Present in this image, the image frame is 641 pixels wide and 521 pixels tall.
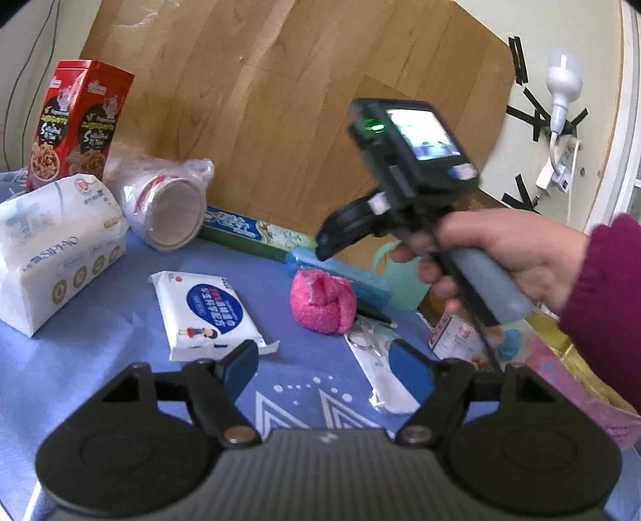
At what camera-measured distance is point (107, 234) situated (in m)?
0.188

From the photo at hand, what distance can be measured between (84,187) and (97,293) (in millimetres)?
85

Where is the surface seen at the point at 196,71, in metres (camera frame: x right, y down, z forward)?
(-0.197, -0.306, 0.339)

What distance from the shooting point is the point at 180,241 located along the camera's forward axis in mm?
309

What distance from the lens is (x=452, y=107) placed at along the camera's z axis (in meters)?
0.408

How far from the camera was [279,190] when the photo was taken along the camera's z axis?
0.439 meters

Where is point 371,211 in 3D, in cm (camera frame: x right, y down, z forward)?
(2.9, -4.3, 19.6)

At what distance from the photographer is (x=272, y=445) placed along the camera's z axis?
2.14 inches

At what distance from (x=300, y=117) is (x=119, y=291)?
13.46 inches

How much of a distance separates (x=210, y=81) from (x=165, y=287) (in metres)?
0.333

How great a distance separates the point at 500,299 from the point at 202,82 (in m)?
0.463

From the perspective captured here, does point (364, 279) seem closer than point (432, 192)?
No

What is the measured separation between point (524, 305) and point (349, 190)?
337 mm

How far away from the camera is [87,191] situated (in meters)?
0.172

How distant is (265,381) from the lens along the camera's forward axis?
0.188 metres

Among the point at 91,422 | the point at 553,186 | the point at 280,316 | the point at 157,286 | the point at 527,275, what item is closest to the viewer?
the point at 91,422

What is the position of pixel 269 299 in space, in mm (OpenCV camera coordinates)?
(-58, 24, 293)

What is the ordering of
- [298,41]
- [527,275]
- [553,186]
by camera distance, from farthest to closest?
[553,186] > [298,41] > [527,275]

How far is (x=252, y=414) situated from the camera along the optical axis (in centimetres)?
15.8

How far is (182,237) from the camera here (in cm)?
31.1

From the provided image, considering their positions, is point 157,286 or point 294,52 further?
point 294,52

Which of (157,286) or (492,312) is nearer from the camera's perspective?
(492,312)

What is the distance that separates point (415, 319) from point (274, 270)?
0.202 meters
